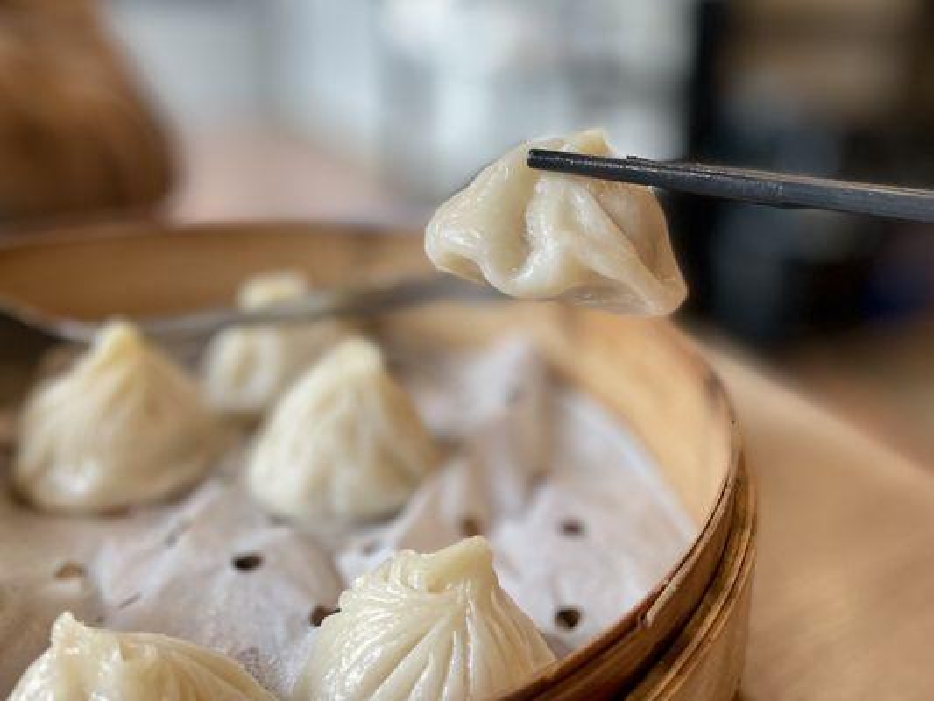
<question>Where along the depth axis is the soup dumpling located at (558, 235), counting from the camera?</question>
<answer>0.296 meters</answer>
